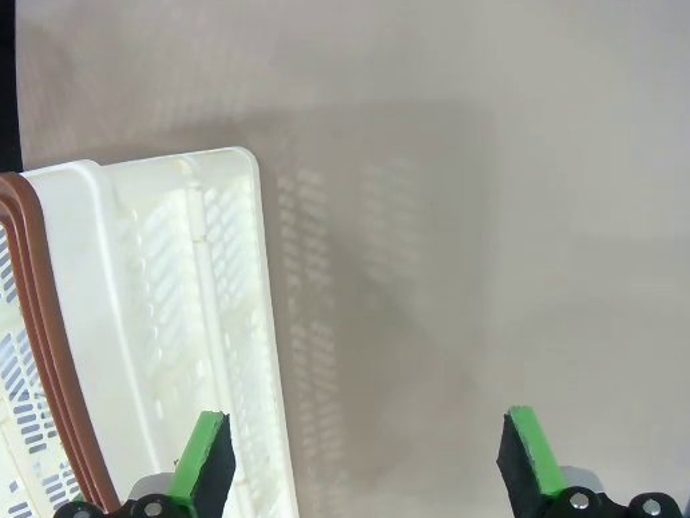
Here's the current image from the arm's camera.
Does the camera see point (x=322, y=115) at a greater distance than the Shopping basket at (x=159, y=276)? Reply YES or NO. YES
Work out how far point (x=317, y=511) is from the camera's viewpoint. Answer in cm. 38.9 cm
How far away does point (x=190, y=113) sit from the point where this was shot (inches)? 12.8 in
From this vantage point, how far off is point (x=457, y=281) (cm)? 31.5 cm
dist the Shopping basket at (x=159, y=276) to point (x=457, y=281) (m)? 0.190 m
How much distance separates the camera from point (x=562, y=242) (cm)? 29.4 cm
